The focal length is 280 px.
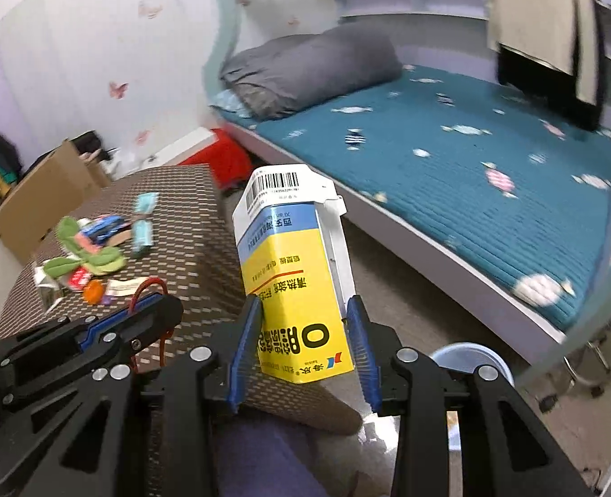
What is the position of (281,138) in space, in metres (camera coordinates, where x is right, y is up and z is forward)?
(-0.094, 0.431, 1.023)

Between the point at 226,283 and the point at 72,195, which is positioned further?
the point at 72,195

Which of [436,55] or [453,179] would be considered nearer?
[453,179]

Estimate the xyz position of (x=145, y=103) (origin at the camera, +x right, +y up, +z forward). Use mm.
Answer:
(-944, 836, 1263)

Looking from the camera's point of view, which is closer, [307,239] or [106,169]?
[307,239]

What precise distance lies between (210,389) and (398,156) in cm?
80.9

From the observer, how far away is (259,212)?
0.12m

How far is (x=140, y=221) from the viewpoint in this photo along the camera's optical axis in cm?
30.8

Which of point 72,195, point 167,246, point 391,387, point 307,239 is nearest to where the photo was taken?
point 391,387

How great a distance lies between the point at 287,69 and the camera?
41.70 inches

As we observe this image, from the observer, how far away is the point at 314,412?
1.358 ft

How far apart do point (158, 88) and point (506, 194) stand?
5.690 feet

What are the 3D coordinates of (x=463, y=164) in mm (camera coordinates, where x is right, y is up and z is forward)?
(444, 232, 663)

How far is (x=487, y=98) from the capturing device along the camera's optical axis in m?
0.92

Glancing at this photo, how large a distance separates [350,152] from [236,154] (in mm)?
833

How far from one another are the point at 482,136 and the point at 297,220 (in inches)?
36.74

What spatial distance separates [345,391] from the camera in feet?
2.50

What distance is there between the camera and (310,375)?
0.10 m

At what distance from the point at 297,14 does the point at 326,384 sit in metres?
2.10

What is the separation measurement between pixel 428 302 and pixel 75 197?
4.491 feet

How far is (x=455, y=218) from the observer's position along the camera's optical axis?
542mm

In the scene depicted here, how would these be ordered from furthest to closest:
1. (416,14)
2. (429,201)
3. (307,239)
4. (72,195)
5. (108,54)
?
(416,14), (108,54), (72,195), (429,201), (307,239)

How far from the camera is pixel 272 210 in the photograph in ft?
0.36
